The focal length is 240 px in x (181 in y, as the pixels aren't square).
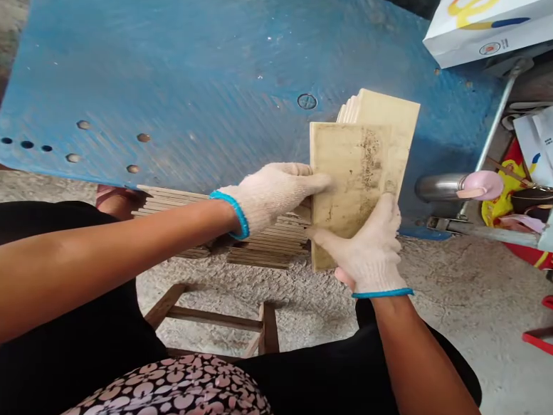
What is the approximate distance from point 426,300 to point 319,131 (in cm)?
86.0

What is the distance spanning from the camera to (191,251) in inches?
16.26

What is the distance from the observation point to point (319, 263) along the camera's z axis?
1.046 feet

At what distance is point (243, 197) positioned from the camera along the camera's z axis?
0.210 m

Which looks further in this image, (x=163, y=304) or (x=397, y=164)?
(x=163, y=304)

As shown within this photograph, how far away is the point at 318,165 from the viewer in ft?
0.855

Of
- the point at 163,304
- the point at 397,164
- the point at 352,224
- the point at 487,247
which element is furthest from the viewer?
the point at 487,247

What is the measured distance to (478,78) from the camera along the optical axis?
46.1cm

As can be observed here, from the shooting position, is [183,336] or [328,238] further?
[183,336]

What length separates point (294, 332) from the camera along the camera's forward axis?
71.5cm

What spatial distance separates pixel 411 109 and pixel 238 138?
0.298 metres

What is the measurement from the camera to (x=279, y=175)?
22.8cm

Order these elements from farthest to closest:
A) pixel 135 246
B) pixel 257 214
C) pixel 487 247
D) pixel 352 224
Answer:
pixel 487 247, pixel 352 224, pixel 257 214, pixel 135 246

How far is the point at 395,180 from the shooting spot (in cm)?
37.6

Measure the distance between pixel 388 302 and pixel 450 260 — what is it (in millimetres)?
687

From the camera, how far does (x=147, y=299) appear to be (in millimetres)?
660

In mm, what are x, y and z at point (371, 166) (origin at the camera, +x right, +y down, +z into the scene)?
(119, -67, 286)

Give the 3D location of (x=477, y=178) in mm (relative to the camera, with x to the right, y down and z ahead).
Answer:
(333, -64, 360)

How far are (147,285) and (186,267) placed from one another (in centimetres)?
11.0

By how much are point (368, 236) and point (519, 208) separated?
33.95 inches

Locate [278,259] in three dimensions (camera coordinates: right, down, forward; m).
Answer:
(0.006, 0.120, 0.425)

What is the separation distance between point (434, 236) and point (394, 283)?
360 mm

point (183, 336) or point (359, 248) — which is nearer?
point (359, 248)
